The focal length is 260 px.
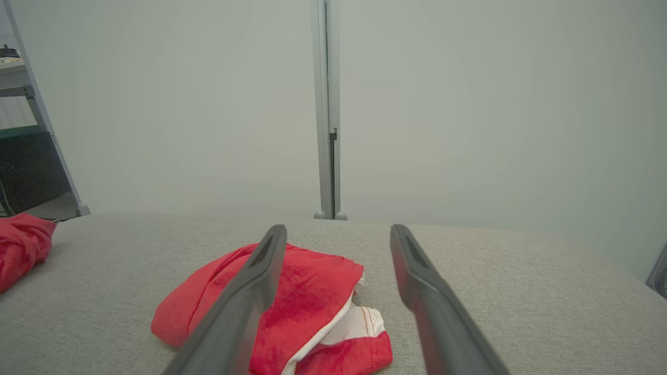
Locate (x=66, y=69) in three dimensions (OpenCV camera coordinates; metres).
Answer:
(-0.853, -0.444, 0.773)

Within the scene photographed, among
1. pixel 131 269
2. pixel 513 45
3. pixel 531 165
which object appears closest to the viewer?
pixel 131 269

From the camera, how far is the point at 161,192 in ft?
2.958

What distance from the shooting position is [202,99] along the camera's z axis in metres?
0.756

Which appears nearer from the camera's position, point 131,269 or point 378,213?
point 131,269

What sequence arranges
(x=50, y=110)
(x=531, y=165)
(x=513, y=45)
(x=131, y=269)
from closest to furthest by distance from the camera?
(x=131, y=269)
(x=513, y=45)
(x=531, y=165)
(x=50, y=110)

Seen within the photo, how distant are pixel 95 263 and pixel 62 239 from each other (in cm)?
15.7

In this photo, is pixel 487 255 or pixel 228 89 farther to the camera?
pixel 228 89

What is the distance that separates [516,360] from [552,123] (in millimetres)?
673

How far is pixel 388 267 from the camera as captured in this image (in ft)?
1.080

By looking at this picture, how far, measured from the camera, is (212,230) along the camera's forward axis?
0.443 metres

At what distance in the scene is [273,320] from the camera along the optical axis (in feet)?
0.673

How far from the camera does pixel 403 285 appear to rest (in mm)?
86

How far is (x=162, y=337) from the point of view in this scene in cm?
21.7

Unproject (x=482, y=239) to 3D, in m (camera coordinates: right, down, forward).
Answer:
(0.238, 0.051, 0.414)

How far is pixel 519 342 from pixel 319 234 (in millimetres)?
286

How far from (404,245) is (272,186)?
2.559 ft

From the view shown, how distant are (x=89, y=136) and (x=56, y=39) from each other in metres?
0.298

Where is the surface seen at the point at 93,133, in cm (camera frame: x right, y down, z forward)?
(-82.0, -25.5, 84.8)

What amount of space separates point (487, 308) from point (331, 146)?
1.989ft

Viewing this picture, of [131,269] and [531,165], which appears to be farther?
[531,165]

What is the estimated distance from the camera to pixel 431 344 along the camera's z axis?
0.065 metres

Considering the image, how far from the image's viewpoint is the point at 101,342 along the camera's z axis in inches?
9.18
